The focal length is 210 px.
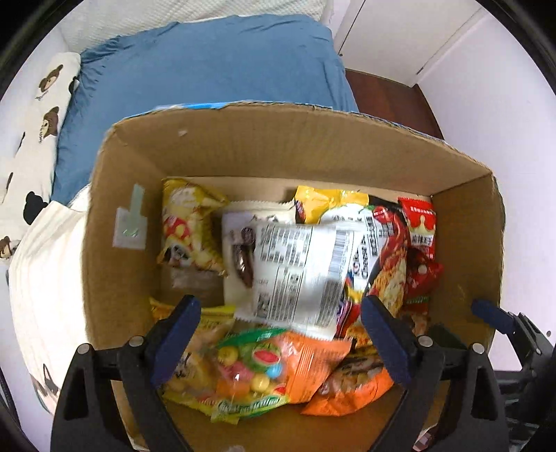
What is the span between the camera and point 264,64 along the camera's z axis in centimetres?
58.6

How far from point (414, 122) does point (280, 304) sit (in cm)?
176.6

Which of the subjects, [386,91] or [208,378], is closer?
[208,378]

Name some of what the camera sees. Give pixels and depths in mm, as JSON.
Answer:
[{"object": "white packet", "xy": [299, 275], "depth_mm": 155}, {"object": "cardboard box", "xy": [285, 146], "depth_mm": 144}, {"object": "blue bedcover", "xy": [209, 66], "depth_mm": 580}]

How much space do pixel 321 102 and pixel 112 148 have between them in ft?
2.078

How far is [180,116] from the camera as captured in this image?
10.2 centimetres

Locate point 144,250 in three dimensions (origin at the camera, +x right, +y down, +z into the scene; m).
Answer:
(-0.121, 0.013, 0.161)

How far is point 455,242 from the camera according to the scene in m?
0.184

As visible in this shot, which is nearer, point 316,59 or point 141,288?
point 141,288

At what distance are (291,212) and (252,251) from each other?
4.6 centimetres

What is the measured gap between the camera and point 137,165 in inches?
5.41

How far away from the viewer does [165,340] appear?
0.070 m

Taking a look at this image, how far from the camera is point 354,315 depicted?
0.539ft

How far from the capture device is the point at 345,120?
0.358ft

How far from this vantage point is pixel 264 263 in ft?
0.511

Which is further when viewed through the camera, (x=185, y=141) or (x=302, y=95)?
(x=302, y=95)

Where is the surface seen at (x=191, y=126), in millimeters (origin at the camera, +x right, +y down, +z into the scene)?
(-56, -69, 113)
